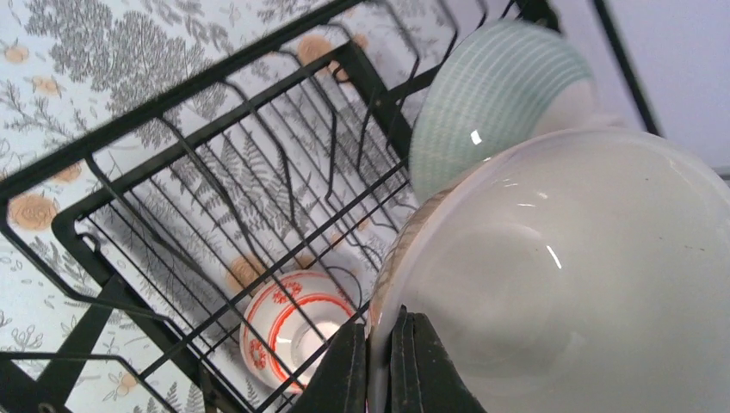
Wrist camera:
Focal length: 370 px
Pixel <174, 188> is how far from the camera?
332 millimetres
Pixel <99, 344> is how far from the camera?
308 millimetres
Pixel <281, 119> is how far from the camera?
374 millimetres
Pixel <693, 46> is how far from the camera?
329 millimetres
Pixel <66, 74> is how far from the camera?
297 millimetres
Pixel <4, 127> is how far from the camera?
281 millimetres
